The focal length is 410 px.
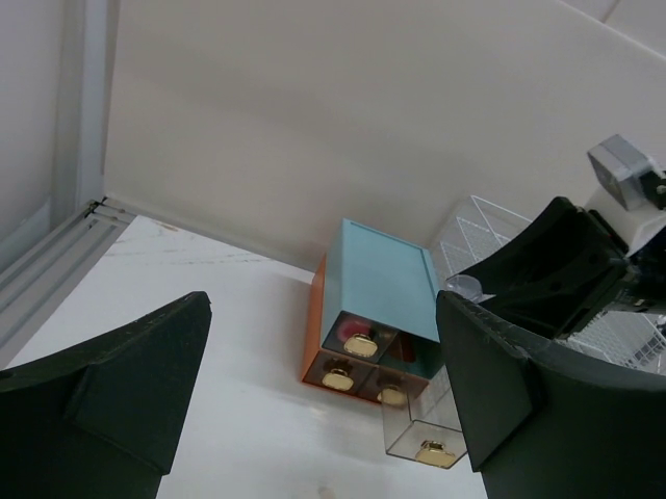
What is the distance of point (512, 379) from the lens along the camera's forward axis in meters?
0.08

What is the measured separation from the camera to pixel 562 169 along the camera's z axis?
68.3 cm

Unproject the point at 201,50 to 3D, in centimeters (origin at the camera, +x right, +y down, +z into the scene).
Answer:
(-20.0, -30.5, 60.0)

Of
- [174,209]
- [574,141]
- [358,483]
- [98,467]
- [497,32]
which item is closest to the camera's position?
[98,467]

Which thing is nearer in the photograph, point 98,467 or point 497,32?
point 98,467

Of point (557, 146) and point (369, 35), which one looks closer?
point (369, 35)

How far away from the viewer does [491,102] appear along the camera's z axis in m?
0.63

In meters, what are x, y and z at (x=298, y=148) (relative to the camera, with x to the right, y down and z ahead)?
(-0.063, -0.178, 0.676)

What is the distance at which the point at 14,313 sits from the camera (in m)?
0.48

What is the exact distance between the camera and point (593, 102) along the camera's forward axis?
62.2 centimetres

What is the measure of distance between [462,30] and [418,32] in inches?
2.43

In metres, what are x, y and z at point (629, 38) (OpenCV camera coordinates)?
(0.417, -0.308, 0.574)

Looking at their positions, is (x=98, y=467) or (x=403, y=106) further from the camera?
(x=403, y=106)

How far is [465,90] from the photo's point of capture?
2.030ft

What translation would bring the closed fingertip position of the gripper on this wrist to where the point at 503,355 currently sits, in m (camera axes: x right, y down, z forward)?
(0.042, 0.005, -0.062)

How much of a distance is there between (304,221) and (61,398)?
687mm

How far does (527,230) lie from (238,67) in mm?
486

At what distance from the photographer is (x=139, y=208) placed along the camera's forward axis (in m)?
0.74

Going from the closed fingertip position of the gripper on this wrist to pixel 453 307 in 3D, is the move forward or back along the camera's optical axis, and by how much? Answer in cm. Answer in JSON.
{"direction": "back", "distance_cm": 2.5}

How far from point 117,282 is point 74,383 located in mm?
560

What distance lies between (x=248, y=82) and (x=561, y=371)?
644mm

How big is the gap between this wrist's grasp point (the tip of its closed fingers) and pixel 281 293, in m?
0.55

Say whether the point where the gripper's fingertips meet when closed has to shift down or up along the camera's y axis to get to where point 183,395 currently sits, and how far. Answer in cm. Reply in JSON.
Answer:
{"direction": "down", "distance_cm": 2.7}

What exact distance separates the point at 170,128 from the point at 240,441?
0.49 metres

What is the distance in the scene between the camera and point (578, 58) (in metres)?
0.59

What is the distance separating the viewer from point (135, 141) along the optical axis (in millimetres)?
678

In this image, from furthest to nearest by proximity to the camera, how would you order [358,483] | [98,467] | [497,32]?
[497,32] > [358,483] > [98,467]
